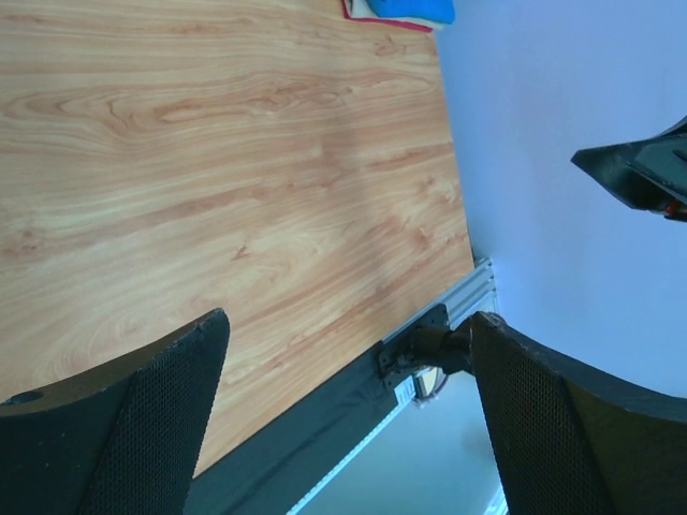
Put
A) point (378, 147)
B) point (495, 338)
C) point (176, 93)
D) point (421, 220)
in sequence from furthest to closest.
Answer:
1. point (421, 220)
2. point (378, 147)
3. point (176, 93)
4. point (495, 338)

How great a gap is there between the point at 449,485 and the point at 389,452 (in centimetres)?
22.0

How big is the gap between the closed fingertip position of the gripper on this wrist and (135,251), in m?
0.317

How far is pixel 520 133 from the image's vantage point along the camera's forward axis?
78.6 centimetres

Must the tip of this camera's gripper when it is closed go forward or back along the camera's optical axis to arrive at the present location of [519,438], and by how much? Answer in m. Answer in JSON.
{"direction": "back", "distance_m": 0.045}

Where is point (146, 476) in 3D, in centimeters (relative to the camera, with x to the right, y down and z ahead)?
(-4.4, 4.7, 8.9)

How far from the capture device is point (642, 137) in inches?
26.11

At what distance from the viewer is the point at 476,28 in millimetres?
772

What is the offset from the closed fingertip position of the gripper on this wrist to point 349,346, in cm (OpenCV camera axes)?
(-0.1, 10.2, 45.0)

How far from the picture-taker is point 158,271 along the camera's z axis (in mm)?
407

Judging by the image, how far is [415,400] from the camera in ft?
2.328

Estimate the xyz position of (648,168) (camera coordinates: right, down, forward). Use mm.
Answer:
(218, -67, 303)

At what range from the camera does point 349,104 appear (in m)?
0.599

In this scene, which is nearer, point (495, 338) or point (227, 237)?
point (495, 338)

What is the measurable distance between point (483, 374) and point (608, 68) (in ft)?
2.411

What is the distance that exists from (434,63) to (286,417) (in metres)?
0.649

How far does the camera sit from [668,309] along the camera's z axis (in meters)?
0.724

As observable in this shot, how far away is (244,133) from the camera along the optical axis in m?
0.476

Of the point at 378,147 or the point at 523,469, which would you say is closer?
the point at 523,469

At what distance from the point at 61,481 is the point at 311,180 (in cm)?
50.5

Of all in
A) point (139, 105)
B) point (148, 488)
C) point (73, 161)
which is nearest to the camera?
point (148, 488)

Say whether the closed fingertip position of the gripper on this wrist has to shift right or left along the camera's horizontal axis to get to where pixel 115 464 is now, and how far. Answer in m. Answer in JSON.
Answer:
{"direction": "left", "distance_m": 0.043}

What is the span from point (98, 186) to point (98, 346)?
0.142m

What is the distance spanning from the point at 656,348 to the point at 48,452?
931mm

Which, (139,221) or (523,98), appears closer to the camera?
(139,221)

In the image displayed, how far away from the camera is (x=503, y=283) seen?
0.918m

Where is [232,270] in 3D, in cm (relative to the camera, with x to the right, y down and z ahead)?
(-13.2, 1.1, 46.5)
